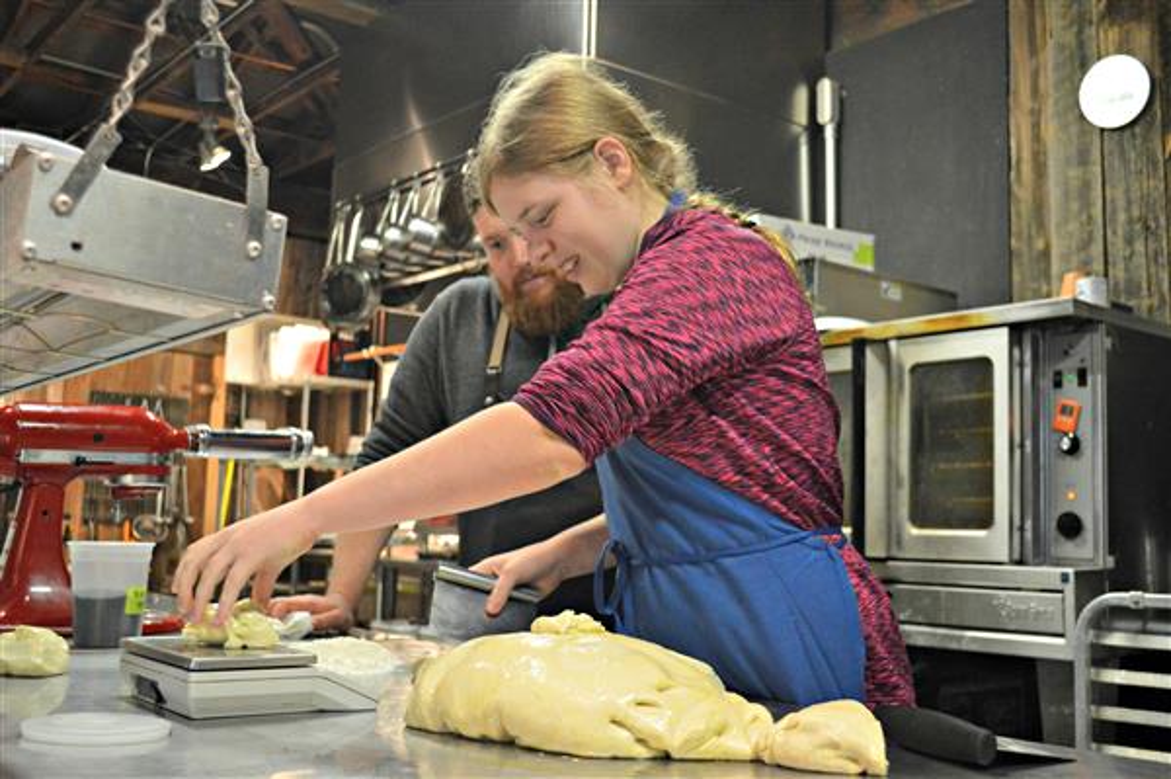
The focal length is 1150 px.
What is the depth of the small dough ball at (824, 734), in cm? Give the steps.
Edges: (764, 738), (886, 744)
True span ≈ 10.3 cm
Apparent span = √((886 - 764)² + (744 - 738)²) = 122 px
Distance = focal length · true span / apparent span = 1150 · 10.3 / 122 = 97.1 cm
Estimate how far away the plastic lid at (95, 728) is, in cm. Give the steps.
Edges: (20, 728), (170, 728)
True span ≈ 13.0 cm
Apparent span = 170 - 20 = 150 px
Distance = focal length · true span / apparent span = 1150 · 13.0 / 150 = 99.7 cm
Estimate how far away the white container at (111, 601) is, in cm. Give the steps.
Edges: (110, 541), (110, 647)
True span ≈ 16.0 cm
Apparent span = 647 - 541 = 106 px
Distance = focal length · true span / apparent span = 1150 · 16.0 / 106 = 173.6 cm
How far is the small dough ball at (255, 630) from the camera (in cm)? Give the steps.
Edges: (224, 629), (278, 629)
True span ≈ 6.0 cm
Apparent span = 278 - 224 = 54 px
Distance = focal length · true span / apparent span = 1150 · 6.0 / 54 = 127.8 cm
